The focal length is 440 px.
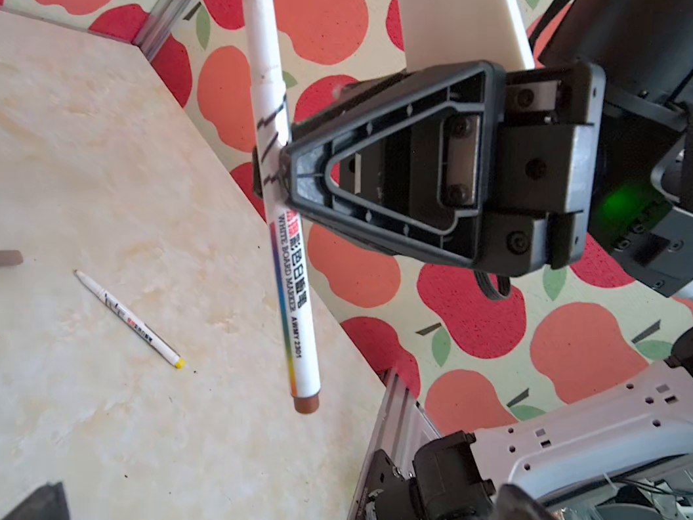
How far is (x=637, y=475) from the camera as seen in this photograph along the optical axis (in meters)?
0.456

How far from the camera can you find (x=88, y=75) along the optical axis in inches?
22.15

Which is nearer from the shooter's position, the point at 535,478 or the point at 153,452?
the point at 153,452

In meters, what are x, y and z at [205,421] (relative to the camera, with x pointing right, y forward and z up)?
(-0.137, 0.408, -0.145)

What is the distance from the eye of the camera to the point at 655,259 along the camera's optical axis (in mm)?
253

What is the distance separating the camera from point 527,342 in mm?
768

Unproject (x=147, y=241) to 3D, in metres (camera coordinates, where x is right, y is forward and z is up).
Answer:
(-0.231, 0.478, 0.020)

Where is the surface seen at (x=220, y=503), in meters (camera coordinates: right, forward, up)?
(-0.112, 0.375, -0.198)

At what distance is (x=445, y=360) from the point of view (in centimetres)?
80.4

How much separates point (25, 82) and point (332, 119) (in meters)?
0.507

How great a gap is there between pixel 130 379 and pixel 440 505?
321 mm

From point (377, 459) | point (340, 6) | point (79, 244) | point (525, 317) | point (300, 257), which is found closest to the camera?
point (300, 257)

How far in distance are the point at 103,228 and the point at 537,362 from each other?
2.227 ft

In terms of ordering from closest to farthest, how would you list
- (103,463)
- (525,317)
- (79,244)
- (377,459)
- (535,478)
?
(103,463) → (79,244) → (535,478) → (377,459) → (525,317)

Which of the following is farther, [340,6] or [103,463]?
[340,6]

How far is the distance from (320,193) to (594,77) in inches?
3.75

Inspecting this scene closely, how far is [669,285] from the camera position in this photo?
27.3cm

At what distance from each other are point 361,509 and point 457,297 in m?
0.369

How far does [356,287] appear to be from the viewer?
80.9cm

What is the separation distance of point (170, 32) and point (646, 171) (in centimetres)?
80.2

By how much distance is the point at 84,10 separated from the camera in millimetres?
633

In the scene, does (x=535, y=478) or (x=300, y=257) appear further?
(x=535, y=478)

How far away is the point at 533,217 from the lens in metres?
0.163
